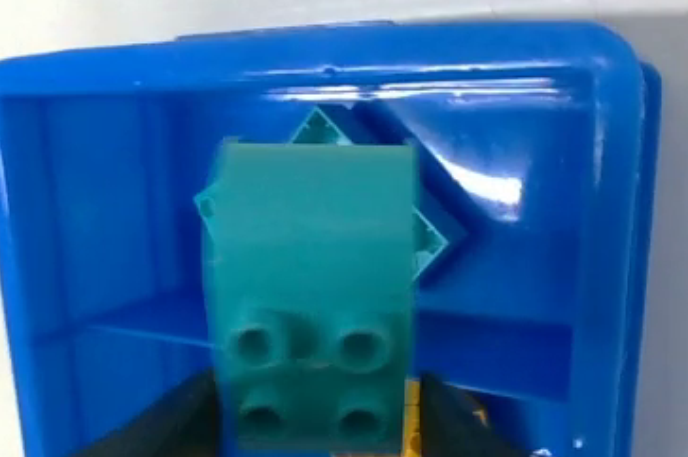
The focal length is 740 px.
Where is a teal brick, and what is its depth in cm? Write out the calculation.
Location: (307, 280)
Endpoints: (314, 141), (339, 454)
Span in the image = √((339 - 314)² + (454 - 141)²) = 314 px
Real span ≈ 5.7 cm
Distance = focal length × real span / span in the image = 740 × 5.7 / 314 = 13.4 cm
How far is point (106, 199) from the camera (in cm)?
27.1
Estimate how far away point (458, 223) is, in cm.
24.7
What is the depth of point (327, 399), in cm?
13.3
